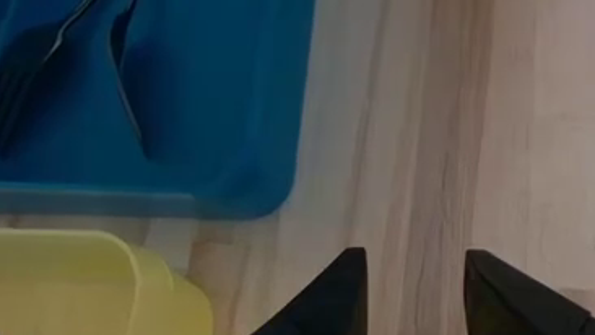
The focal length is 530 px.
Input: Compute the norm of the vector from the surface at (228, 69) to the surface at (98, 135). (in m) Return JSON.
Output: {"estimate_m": 0.069}
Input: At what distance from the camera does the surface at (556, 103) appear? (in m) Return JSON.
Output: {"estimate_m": 0.205}
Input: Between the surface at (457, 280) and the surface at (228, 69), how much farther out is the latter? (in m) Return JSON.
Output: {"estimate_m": 0.063}
